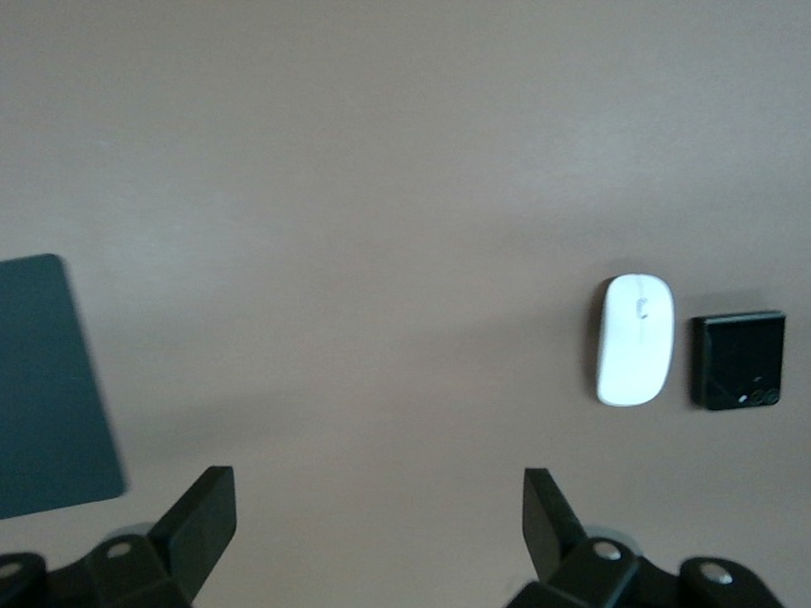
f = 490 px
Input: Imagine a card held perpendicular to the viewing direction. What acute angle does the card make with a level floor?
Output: ~10°
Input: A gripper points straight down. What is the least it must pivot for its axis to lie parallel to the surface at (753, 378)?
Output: ~89°
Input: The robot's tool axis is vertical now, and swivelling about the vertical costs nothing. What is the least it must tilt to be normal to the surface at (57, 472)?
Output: ~1°
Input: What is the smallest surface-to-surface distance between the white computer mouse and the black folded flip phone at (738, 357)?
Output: ~0.032 m
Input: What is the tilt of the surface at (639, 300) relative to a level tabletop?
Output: ~17°
